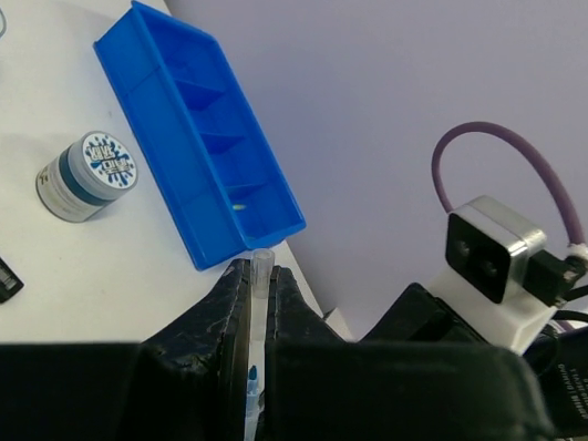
Which is the more faraway one, point (9, 223) or point (391, 44)? Reply in plain English. Probably point (391, 44).
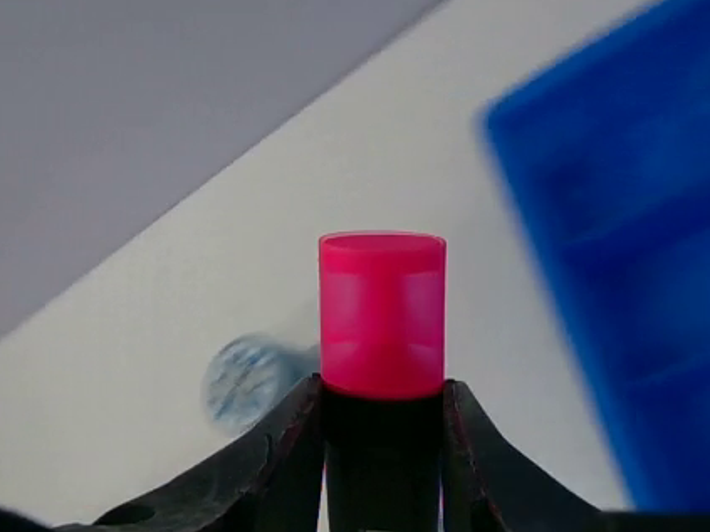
Which is the more faraway one, the pink highlighter at pixel (381, 452) or point (427, 156)? Reply in plain English. Probably point (427, 156).
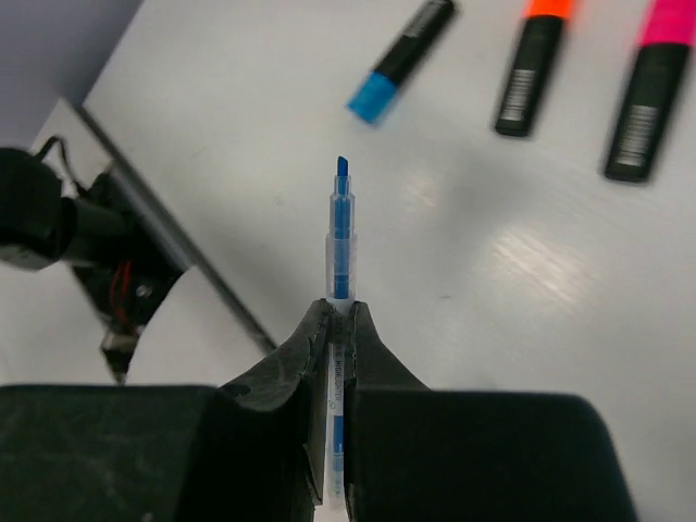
Which is the more faraway one, the blue pen at pixel (340, 245) or point (667, 495)? Reply in plain English. Probably point (667, 495).
